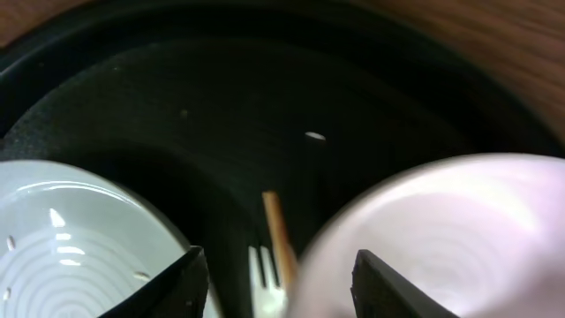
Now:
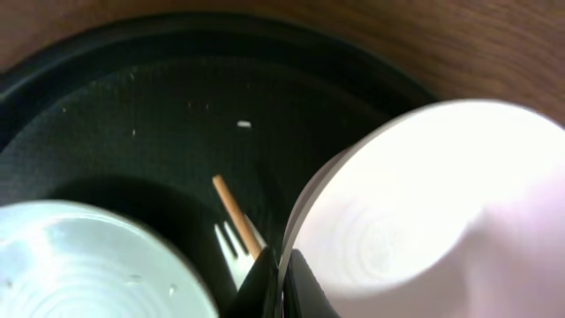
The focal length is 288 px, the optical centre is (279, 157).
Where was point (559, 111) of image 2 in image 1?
out of view
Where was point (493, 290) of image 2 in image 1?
out of view
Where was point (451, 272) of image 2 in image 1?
out of view
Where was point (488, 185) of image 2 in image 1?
out of view
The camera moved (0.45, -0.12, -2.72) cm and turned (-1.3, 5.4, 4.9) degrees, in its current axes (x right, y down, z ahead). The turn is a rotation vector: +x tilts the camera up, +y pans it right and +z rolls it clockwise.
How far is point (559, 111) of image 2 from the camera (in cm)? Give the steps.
Match in image 1: out of view, so can't triangulate
Depth by eye ~ 15.4 cm
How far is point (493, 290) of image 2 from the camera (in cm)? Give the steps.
Match in image 1: out of view, so can't triangulate
Depth by eye ~ 11.5 cm
